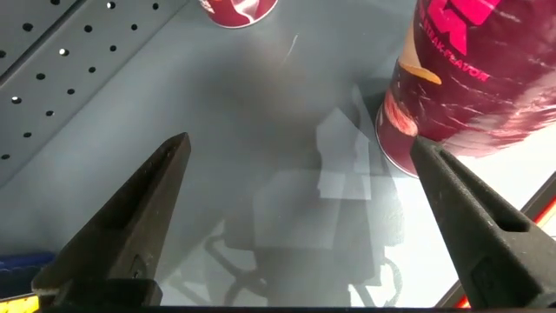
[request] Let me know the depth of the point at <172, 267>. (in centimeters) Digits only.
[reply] 18.1
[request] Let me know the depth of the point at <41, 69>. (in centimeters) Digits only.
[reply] 19.7
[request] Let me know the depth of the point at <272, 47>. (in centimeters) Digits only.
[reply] 20.7
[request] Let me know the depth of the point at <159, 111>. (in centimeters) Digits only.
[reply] 21.2
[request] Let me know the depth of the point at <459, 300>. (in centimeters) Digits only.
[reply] 14.6
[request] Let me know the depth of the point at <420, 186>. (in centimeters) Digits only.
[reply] 16.4
